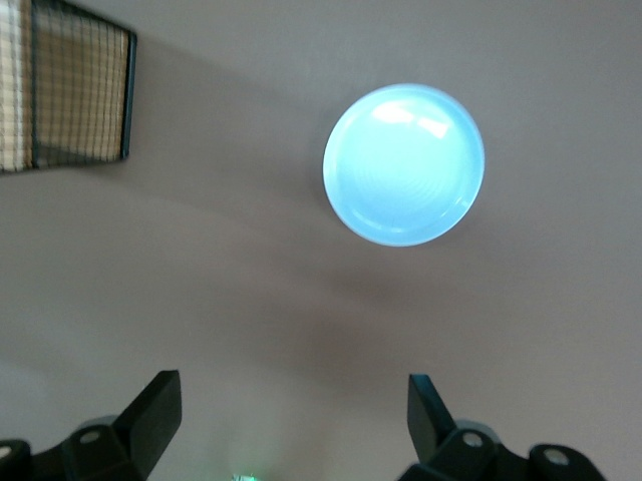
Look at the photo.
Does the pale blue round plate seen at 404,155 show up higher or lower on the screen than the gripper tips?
higher
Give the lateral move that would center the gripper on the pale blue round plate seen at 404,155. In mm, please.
right: 110 millimeters
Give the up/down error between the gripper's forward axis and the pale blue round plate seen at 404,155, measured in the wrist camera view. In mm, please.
up: 127 millimeters
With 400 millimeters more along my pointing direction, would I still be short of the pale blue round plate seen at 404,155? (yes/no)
no
